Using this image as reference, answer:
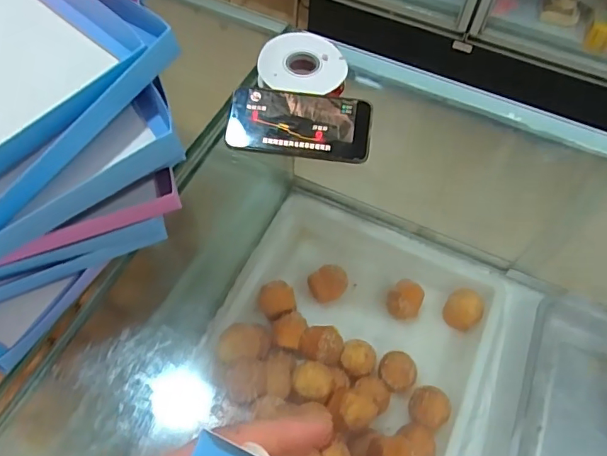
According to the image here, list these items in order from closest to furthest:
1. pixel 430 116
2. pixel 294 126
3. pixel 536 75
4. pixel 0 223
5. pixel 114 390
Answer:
pixel 0 223, pixel 294 126, pixel 114 390, pixel 536 75, pixel 430 116

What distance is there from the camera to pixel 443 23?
1733 mm

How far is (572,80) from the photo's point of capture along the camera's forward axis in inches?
61.86

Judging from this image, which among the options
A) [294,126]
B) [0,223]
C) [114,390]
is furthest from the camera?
[114,390]

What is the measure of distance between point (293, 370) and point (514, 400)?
13.01 inches

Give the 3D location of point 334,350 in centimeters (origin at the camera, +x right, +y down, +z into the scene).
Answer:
(4.6, 18.0, 73.8)

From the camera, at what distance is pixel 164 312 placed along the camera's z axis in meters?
0.780

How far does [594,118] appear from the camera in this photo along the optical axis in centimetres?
157.3

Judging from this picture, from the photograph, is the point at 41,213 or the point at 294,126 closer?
the point at 41,213

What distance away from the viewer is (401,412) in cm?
74.6

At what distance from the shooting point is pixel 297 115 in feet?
1.879

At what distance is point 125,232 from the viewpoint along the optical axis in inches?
16.95

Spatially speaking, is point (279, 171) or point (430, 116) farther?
point (430, 116)

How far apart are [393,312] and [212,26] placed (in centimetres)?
52.3

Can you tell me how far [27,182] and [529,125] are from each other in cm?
54.9

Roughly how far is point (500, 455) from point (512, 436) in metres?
0.033

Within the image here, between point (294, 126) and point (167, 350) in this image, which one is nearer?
point (294, 126)

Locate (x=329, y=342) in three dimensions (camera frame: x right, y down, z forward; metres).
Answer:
(0.038, 0.168, 0.740)

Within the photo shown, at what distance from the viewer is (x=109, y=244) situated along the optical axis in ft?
1.417

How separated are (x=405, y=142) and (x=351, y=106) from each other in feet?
4.482

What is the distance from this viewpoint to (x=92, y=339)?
71.4 centimetres

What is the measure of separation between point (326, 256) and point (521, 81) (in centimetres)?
118.7

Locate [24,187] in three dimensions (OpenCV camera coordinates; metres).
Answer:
(-0.200, -0.029, 0.360)
